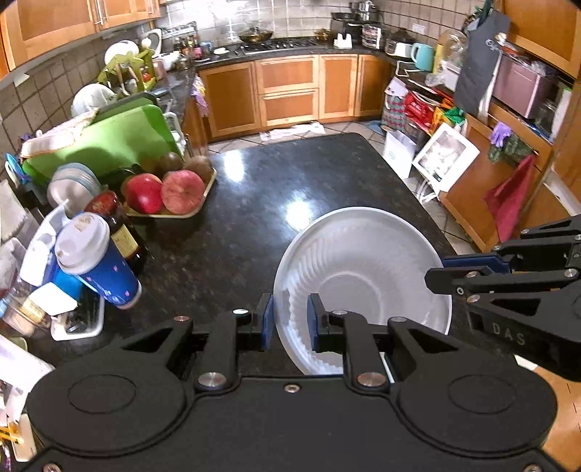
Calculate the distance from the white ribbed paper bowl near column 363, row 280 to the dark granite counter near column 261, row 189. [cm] 38.5 cm
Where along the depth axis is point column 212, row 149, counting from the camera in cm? 259.1 cm
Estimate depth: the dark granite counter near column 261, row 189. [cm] 55.0 cm
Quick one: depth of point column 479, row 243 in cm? 158.3 cm
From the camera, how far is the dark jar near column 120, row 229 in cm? 36.6 cm
